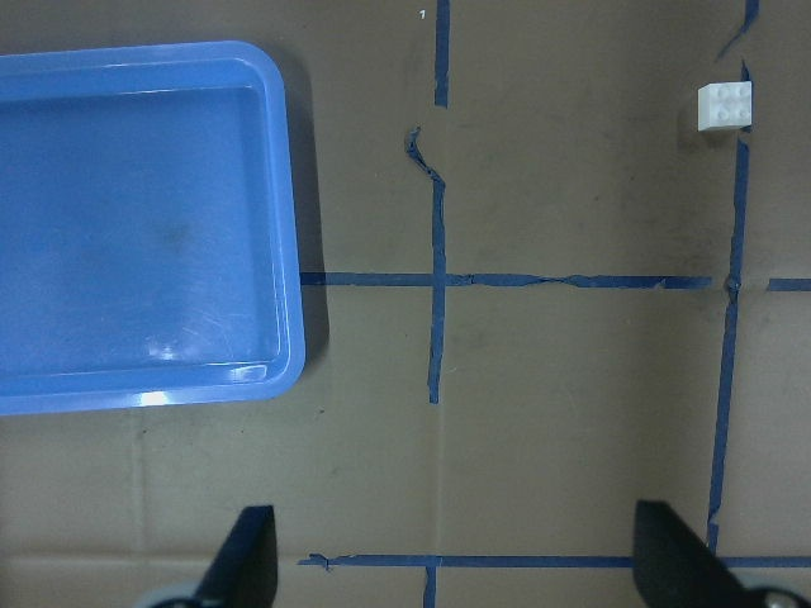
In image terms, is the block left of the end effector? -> no
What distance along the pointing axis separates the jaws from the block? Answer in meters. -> 0.298 metres
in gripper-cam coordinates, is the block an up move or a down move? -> up
